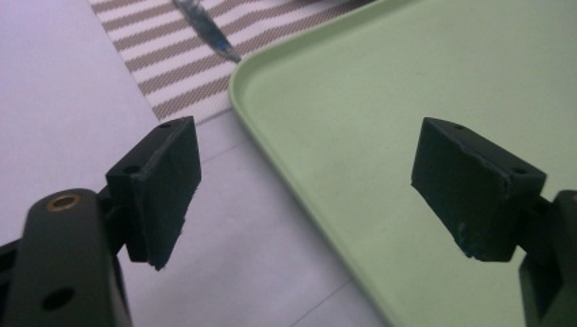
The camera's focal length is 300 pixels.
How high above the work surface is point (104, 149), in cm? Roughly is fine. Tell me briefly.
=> Its height is 0 centimetres.
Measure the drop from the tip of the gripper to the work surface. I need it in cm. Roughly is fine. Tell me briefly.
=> I'd estimate 5 centimetres.
